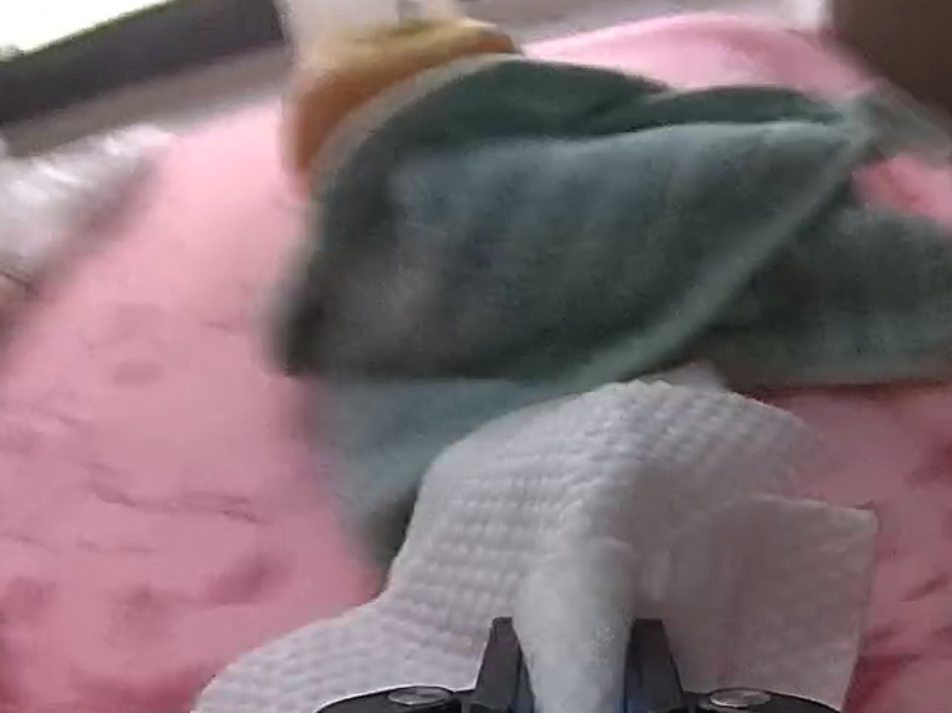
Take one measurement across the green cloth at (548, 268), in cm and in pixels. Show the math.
True span ≈ 15.1 cm
Opposite edges: (277, 355), (854, 172)
Span in the image = √((854 − 277)² + (355 − 172)²) = 605 px
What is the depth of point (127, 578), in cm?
25.2
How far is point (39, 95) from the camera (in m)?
0.58
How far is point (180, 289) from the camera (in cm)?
36.4
